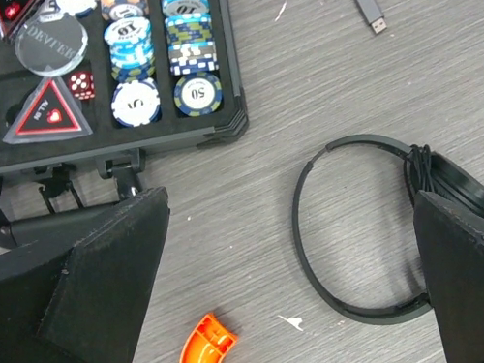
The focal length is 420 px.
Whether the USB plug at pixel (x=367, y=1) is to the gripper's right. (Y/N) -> Y
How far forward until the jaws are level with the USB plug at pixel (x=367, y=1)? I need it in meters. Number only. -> 0.296
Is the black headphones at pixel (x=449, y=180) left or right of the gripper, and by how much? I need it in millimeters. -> right: 120
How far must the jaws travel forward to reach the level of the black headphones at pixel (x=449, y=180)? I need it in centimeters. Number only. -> 10.5
